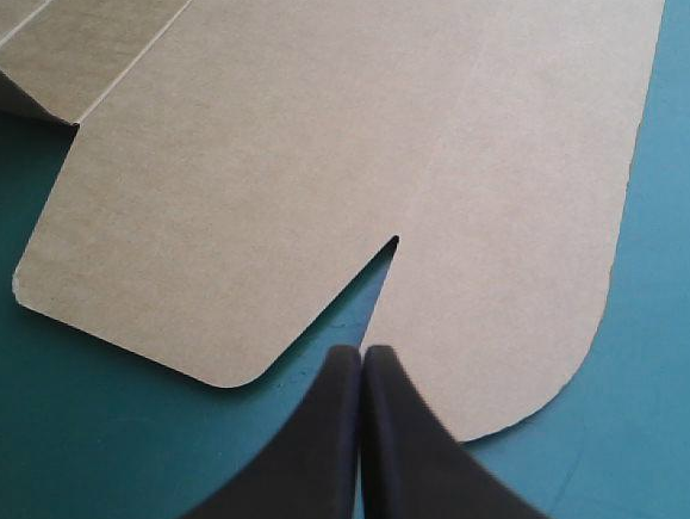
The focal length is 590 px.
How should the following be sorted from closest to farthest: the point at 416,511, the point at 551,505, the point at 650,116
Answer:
the point at 416,511, the point at 551,505, the point at 650,116

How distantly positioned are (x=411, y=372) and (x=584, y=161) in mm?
154

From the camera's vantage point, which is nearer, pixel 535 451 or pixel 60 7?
pixel 535 451

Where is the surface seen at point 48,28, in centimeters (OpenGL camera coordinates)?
(-17.8, 13.9, -35.4)

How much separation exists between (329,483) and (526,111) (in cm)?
30.0

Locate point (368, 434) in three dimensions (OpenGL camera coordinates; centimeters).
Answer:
(0.4, -2.8, -9.7)

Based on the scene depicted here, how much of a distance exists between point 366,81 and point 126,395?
0.693 ft

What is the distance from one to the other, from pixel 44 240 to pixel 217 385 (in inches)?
4.48

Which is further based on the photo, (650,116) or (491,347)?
(650,116)

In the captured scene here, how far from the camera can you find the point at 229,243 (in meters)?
0.283

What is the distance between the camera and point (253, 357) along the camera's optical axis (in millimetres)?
255

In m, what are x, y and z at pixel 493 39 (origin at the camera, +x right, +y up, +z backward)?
(0.093, 0.136, -0.360)

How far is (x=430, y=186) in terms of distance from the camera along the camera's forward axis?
30.2 centimetres

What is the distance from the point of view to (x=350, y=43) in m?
0.356

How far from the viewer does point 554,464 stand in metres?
0.236

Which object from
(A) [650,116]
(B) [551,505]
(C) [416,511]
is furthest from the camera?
(A) [650,116]

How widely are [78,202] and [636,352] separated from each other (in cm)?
27.1

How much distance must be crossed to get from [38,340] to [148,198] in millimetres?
82

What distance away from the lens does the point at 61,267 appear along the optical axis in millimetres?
276

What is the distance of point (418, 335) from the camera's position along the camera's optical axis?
0.856ft

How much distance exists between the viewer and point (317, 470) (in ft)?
0.250

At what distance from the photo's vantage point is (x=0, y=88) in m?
0.284
